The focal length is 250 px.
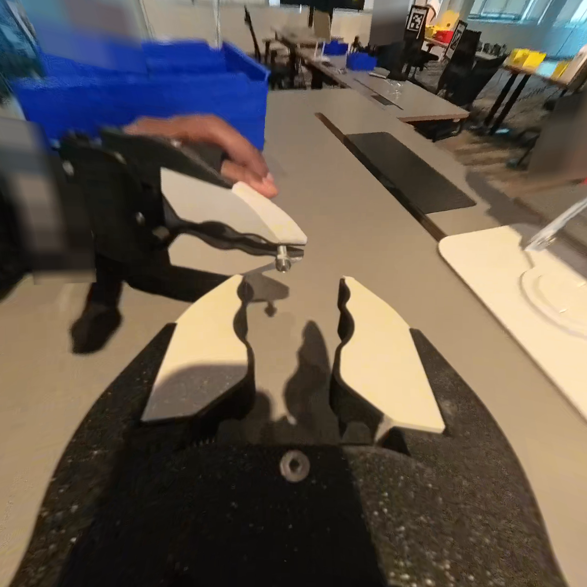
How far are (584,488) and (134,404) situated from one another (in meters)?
0.27

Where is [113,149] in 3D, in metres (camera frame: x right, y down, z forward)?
(-0.097, -0.078, 0.133)

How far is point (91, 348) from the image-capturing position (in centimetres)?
19.2

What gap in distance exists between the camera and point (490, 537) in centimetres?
4.0

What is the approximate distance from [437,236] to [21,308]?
1.409ft

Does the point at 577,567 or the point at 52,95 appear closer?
the point at 577,567

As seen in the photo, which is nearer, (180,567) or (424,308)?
(180,567)

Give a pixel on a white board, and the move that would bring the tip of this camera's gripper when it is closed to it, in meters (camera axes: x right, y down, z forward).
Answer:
(495, 286), offset (0.211, 0.003, 0.113)

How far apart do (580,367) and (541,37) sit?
7.46 metres

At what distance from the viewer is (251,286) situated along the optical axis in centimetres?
23.9

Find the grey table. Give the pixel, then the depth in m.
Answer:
[317,159], 0.407 m

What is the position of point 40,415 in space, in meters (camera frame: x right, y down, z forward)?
(-0.167, 0.080, 0.162)

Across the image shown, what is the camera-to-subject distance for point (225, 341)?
8.2 centimetres

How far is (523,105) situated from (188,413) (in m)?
6.24

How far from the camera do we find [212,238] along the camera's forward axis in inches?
6.39

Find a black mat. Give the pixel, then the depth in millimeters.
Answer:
[409, 171], 400 millimeters

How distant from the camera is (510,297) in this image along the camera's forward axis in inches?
9.74

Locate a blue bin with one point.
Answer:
[143, 79]

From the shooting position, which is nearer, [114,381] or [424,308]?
[114,381]

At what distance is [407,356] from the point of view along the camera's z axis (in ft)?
0.25

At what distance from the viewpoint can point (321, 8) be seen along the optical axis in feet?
8.60
